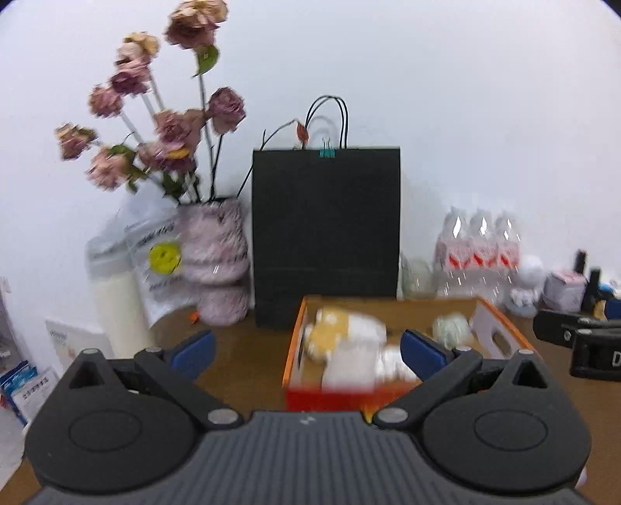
In this photo, of the spot at <311, 76> and the pale green packet @ <452, 330>, the more distant one is the spot at <311, 76>.
The spot at <504, 66> appears at a camera distance of 42.6cm.
The direct distance between the orange cardboard box @ <486, 329> and the black paper bag @ <326, 233> works out to 33.0cm.
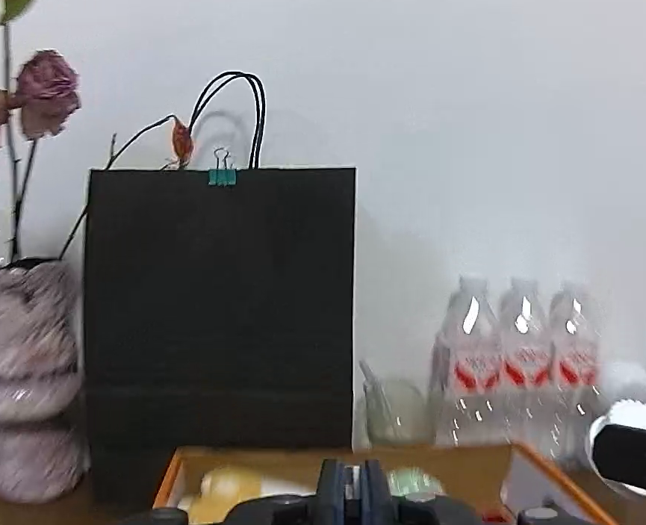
In this photo, of the spot at <523, 250> and the black paper bag @ <222, 314>, the more distant one is the spot at <523, 250>.
The spot at <579, 208> appears at a camera distance of 62.0cm.
The direct distance between the black paper bag @ <222, 314> and the spot at <259, 321> works out to 3.4cm.
